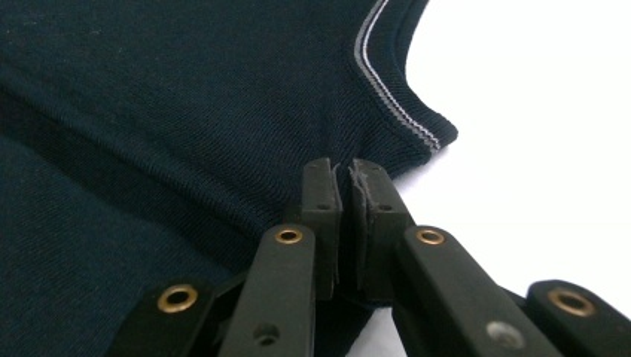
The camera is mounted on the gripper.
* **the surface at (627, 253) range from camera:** 135 millimeters
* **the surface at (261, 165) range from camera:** 134 millimeters
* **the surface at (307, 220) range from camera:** 81 millimeters
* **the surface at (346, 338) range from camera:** 97 millimeters
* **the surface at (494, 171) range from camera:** 157 millimeters
